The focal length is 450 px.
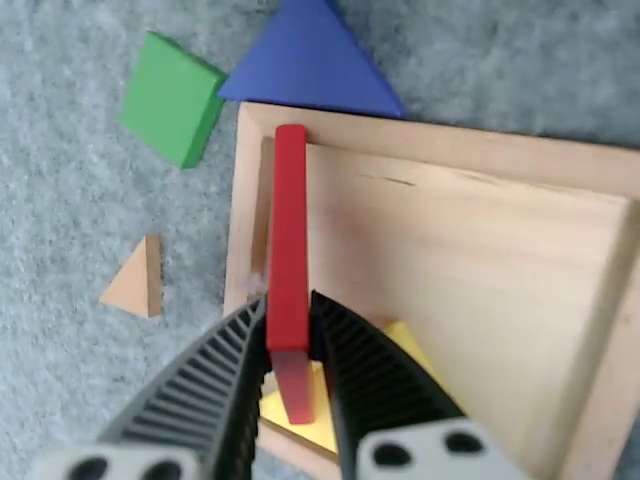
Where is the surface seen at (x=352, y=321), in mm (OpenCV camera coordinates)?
(10, 20, 108)

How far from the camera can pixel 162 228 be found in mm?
198

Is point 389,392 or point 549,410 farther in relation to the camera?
point 549,410

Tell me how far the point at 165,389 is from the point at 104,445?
0.055 feet

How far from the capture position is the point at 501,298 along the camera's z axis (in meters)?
0.129

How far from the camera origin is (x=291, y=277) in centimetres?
10.6

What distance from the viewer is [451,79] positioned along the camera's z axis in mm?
127

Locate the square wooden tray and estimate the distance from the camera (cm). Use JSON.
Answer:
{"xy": [479, 250], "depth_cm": 12.9}

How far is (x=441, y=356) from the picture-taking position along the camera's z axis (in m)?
0.140

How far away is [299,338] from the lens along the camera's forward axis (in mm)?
100

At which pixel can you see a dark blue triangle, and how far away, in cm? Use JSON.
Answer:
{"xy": [309, 59], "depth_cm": 14.0}

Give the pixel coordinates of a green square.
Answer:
(171, 97)

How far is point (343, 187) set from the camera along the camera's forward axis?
0.470 ft

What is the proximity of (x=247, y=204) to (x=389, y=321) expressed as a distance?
0.064 meters

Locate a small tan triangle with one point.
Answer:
[135, 279]

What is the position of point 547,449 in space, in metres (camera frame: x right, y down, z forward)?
(0.068, 0.061, 0.131)

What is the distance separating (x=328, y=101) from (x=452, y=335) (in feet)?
0.262

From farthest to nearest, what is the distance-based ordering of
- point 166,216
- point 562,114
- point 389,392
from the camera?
point 166,216, point 562,114, point 389,392

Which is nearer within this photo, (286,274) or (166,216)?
(286,274)

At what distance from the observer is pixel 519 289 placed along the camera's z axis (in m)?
0.126

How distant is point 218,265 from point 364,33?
10.7cm
